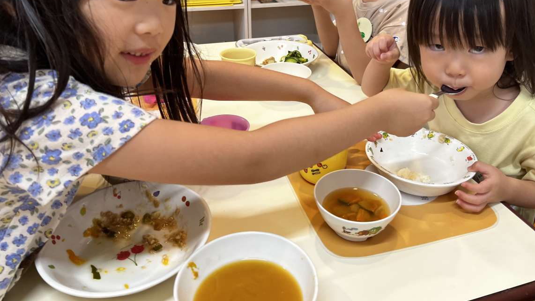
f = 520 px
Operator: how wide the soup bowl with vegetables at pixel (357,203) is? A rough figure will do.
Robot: 4 inches
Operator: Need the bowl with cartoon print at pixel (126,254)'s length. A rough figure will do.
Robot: 8 inches
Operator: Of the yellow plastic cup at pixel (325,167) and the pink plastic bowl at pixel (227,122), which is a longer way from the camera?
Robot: the pink plastic bowl
